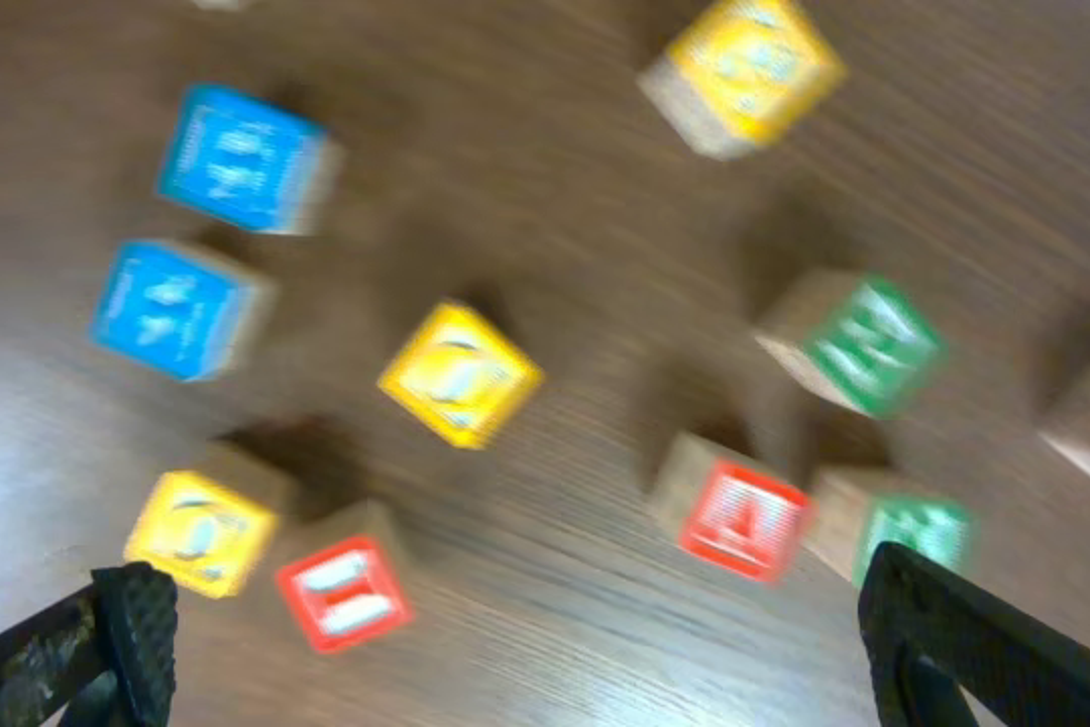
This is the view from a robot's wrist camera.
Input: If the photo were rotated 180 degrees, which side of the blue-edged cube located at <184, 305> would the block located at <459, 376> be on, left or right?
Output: Left.
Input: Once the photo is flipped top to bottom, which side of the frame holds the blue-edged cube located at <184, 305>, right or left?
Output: Left.
